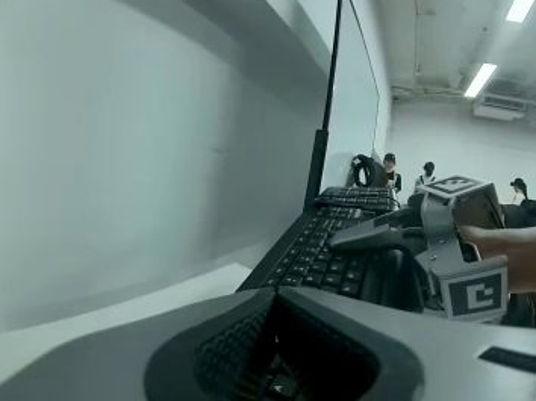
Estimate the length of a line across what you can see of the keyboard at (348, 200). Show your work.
Real size ≈ 13.7 cm
Edges: (315, 200), (394, 200)
Size in pixels = 394 - 315 = 79 px
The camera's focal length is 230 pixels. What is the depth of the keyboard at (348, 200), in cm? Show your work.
Distance = focal length · real size / size in pixels = 230 · 13.7 / 79 = 39.9 cm
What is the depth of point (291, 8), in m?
0.627
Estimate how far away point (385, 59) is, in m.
2.626
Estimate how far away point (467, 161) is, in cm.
364.4
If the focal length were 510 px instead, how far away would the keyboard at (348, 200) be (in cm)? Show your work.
Distance = focal length · real size / size in pixels = 510 · 13.7 / 79 = 88.4 cm
